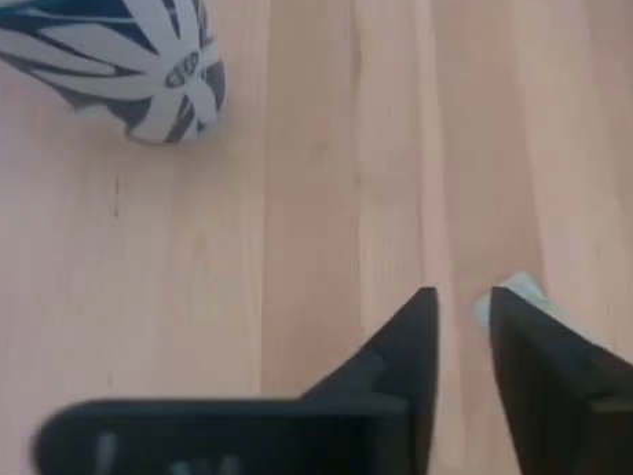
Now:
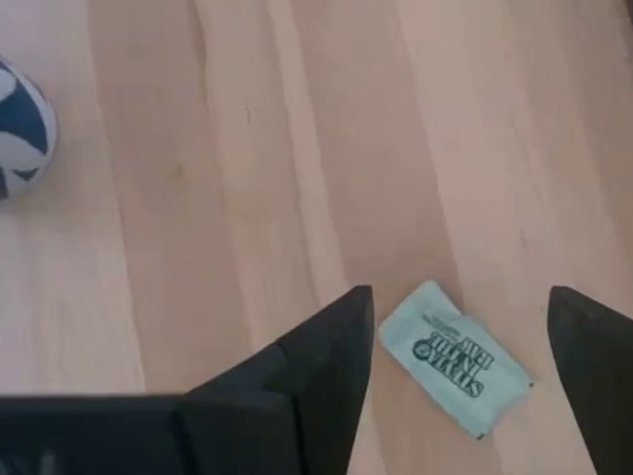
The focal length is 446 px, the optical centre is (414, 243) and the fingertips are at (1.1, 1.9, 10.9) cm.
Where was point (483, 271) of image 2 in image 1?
[563, 267]
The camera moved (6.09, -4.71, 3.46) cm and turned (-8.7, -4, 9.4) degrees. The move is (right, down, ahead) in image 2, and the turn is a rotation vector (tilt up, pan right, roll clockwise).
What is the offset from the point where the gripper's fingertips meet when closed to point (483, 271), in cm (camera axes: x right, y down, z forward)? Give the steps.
In image 1: (563, 267)
Lens distortion: small
Corrected for the turn = (563, 267) rotated by (8.7, 4, -9.4) degrees = (596, 171)
Disparity in x = 596 − 483 = 113 px
Pixels from centre = 596 − 414 = 182 px
Depth = (focal length × move right − pixels from centre × move ahead) / disparity = (446 × 6.09 − 182 × 3.46) / 113 = (2716.14 − 629.72) / 113 = 2086.42 / 113 = 18.5 cm
Right of the camera = (x − centre x) × depth / focal length = (483 − 414) × 18.5 / 446 = 2.9 cm
Down from the camera = (y − centre y) × depth / focal length = (271 − 243) × 18.5 / 446 = 1.2 cm
From the fingertips = (right, down, depth) − fingertips = (2.9, 1.2, 18.5) − (1.1, 1.9, 10.9) = (1.8, -0.7, 7.6) cm
Would closing now pinch that exact spot? no
